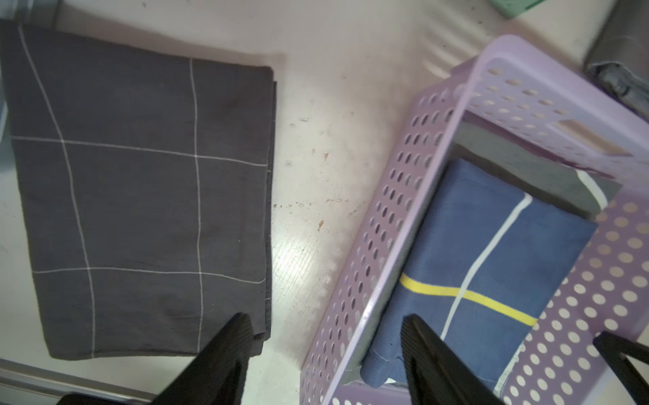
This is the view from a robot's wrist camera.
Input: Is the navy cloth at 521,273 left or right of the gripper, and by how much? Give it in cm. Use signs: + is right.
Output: 18.8
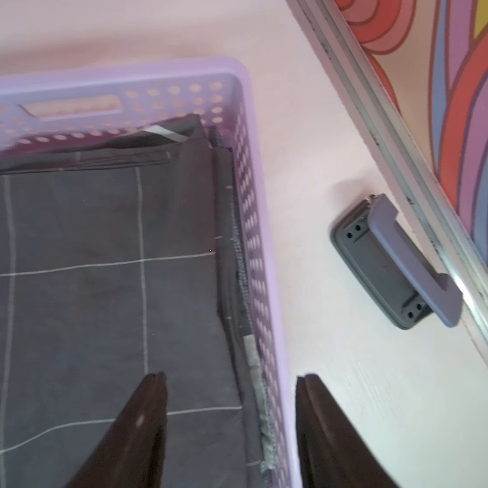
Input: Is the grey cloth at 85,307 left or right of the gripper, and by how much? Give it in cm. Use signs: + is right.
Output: -11.5
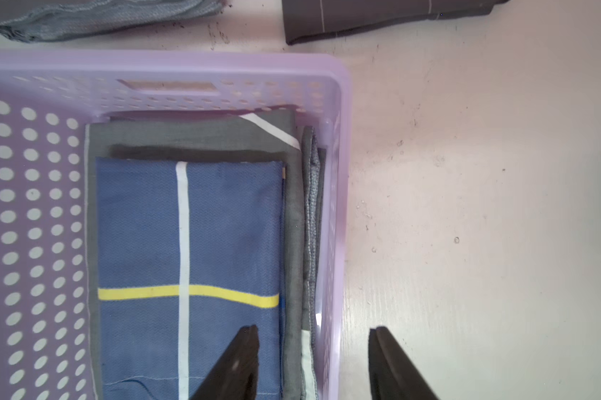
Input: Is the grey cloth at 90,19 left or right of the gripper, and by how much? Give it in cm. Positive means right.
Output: -20.9
